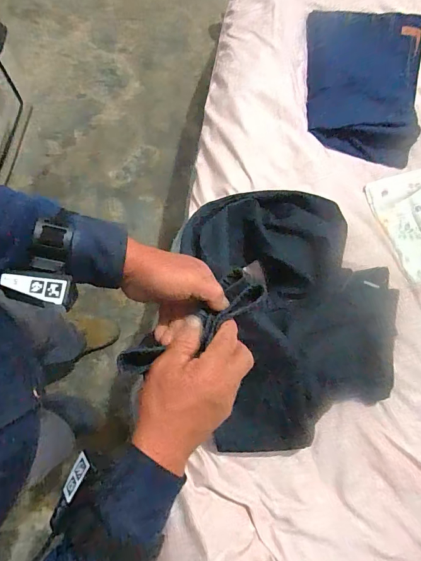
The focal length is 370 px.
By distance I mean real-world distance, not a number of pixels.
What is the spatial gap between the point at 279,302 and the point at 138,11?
1.628 metres

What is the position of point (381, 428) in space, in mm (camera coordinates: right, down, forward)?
(368, 318, 830)

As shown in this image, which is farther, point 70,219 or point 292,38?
point 292,38

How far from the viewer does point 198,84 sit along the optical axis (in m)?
1.478

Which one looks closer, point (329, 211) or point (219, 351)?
point (219, 351)

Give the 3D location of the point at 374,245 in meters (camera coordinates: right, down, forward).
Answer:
(0.389, -0.086, 0.885)

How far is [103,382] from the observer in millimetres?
1317

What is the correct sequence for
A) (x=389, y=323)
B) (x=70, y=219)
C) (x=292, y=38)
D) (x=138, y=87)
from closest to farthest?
(x=70, y=219) → (x=389, y=323) → (x=292, y=38) → (x=138, y=87)

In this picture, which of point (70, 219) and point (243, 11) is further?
point (243, 11)

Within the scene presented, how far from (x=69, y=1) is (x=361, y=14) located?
132.1cm

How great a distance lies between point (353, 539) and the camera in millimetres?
760

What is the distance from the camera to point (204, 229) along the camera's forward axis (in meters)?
0.710

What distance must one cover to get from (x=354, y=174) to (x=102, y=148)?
99.2 centimetres

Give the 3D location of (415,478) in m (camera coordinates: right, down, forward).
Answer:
(0.430, 0.416, 0.822)

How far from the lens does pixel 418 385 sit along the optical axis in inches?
33.55

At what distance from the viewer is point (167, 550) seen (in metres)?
0.707

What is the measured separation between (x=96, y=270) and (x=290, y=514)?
65.2cm

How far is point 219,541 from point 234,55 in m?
1.065

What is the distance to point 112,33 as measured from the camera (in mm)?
1559

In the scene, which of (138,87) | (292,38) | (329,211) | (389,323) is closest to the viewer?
(329,211)

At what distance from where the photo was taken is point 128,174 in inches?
56.19

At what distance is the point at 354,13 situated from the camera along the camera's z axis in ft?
3.128

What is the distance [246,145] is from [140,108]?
2.705 feet
